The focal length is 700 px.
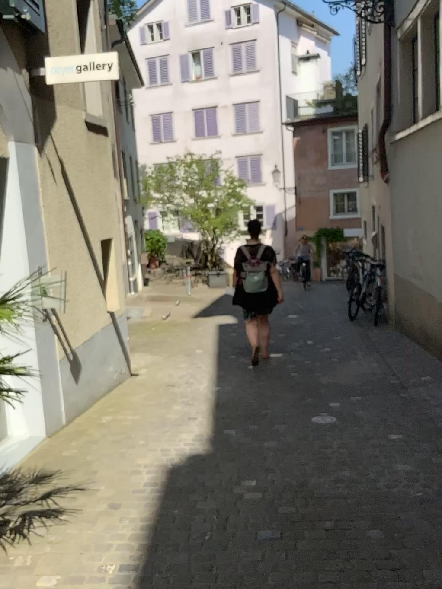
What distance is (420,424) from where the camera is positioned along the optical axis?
16.3 feet

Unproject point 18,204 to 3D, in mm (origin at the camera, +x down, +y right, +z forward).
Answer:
(-640, -1433, 4903)

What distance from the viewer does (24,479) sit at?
4.25 metres

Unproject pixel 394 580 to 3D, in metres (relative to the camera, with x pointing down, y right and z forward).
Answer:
(1.18, 0.72, 2.88)

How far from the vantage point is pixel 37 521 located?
3.62m

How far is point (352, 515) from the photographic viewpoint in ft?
11.6

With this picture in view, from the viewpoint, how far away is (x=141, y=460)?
14.9 feet

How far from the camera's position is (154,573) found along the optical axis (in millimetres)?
3013

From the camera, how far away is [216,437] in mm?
4977

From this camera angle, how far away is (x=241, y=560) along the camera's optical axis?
122 inches

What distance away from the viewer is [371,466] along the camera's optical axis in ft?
13.8
